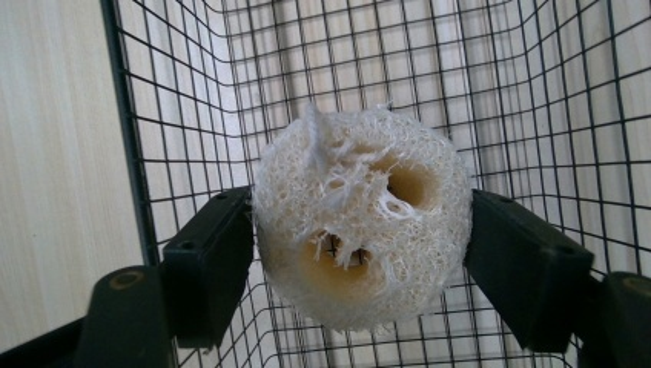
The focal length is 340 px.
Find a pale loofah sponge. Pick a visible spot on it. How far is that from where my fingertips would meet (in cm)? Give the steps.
Where the fingertips would meet: pixel (351, 203), depth ≈ 11.2 cm
Pale loofah sponge: pixel (363, 195), depth ≈ 7.3 cm
Forward = object depth - fingertip depth = 7.3 - 11.2 = -3.9 cm
Right of the fingertips ≈ -0.1 cm
Down from the fingertips ≈ -0.4 cm
Total distance = √(forward² + right² + down²) = √((-3.9)² + (-0.1)² + (-0.4)²) = 3.9 cm
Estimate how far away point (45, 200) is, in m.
0.19
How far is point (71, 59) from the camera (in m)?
0.19
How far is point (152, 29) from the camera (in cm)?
18.0
